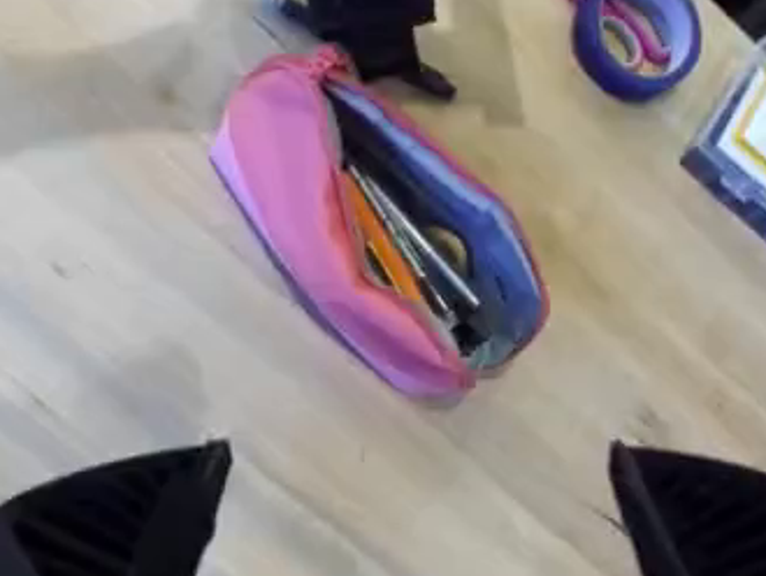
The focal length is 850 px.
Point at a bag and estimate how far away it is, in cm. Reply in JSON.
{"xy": [279, 154], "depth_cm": 47.7}
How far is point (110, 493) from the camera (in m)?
0.152
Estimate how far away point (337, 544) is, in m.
0.497
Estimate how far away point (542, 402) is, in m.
0.565
